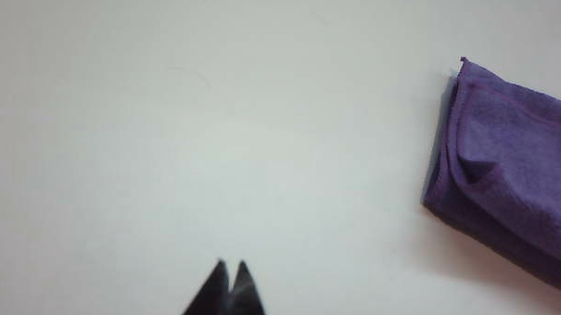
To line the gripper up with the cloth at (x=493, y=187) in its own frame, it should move 11.8 cm to the right and 5.7 cm down.
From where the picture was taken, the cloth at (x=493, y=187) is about 21.0 cm away.
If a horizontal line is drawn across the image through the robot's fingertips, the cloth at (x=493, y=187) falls above it.
